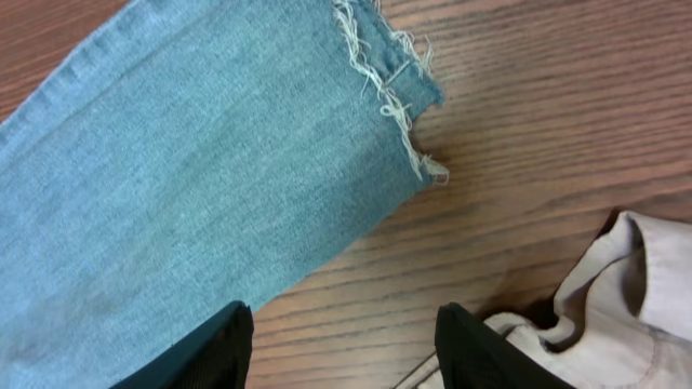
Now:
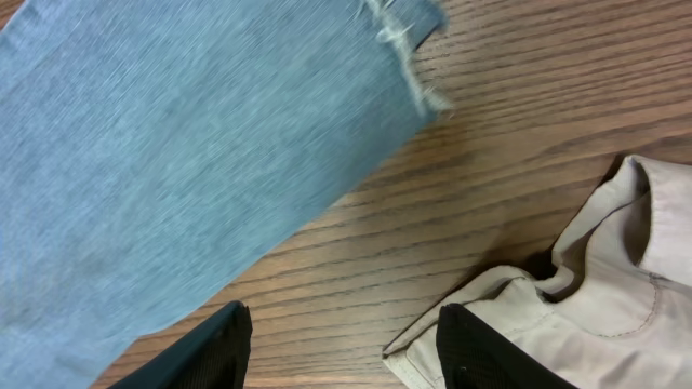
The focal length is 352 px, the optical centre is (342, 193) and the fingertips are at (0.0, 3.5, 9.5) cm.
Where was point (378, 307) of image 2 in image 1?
[386, 349]
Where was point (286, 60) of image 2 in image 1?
[295, 125]
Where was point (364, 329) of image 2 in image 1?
[372, 370]
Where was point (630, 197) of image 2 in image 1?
[627, 250]
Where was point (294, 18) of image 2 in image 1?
[305, 89]
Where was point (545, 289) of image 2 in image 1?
[547, 338]
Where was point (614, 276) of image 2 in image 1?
[614, 328]
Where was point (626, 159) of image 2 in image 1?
[621, 214]
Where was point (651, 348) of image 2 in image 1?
out of view
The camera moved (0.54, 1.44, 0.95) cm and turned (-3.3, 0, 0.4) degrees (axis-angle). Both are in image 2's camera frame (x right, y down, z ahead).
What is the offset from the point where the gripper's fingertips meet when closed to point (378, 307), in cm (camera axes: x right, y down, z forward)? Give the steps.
In image 1: (386, 349)
Lens distortion: small, but the shift is too small to rely on once the turn is undone
Depth ≈ 19.5 cm
Right of the camera = (x - centre x) × depth / focal length = (378 - 342) × 19.5 / 352 = 2.0 cm
Down from the camera = (y - centre y) × depth / focal length = (307 - 193) × 19.5 / 352 = 6.3 cm
From the fingertips = (right, down, depth) - fingertips = (2.0, 6.3, 19.5) - (0.0, 3.5, 9.5) = (2.0, 2.8, 10.0) cm
Between the fingers? no
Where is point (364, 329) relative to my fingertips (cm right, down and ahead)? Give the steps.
In image 1: (372, 370)
Lens distortion: small, but the shift is too small to rely on once the turn is undone
Depth ≈ 20.0 cm
Right of the camera = (x - centre x) × depth / focal length = (364 - 342) × 20.0 / 352 = 1.2 cm
Down from the camera = (y - centre y) × depth / focal length = (329 - 193) × 20.0 / 352 = 7.7 cm
From the fingertips = (right, down, depth) - fingertips = (1.2, 7.7, 20.0) - (0.0, 3.5, 9.5) = (1.2, 4.2, 10.5) cm
Between the fingers? no
